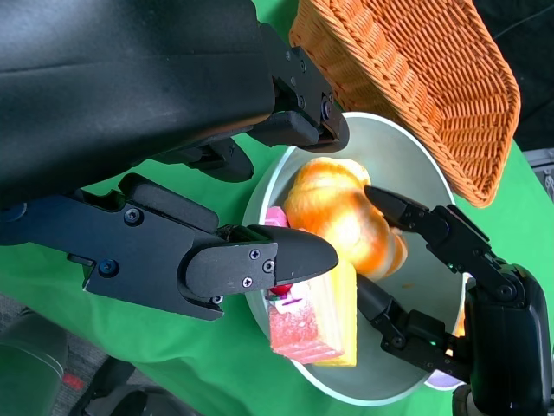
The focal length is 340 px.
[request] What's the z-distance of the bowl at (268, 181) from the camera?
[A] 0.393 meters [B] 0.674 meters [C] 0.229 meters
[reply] C
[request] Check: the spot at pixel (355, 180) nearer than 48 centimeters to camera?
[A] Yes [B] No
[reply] A
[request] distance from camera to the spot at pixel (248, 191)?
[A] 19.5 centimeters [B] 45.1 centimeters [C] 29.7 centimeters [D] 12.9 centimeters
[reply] C
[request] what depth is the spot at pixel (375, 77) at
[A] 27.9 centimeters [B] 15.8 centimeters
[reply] A
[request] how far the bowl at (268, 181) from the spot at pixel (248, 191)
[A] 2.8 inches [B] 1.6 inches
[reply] A
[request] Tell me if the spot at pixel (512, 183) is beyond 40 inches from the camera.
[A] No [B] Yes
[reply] A
